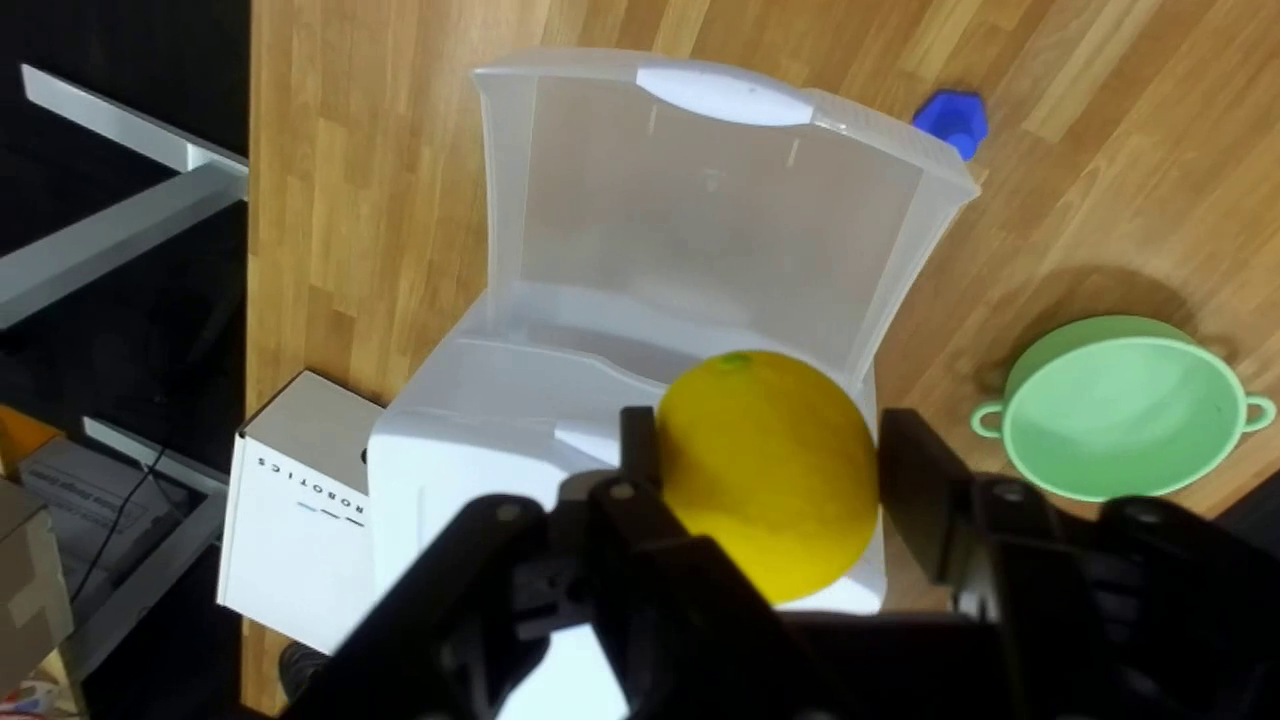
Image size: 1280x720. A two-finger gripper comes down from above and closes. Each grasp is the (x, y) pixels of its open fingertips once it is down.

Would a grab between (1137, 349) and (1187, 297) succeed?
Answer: Yes

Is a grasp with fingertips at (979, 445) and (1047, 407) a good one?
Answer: Yes

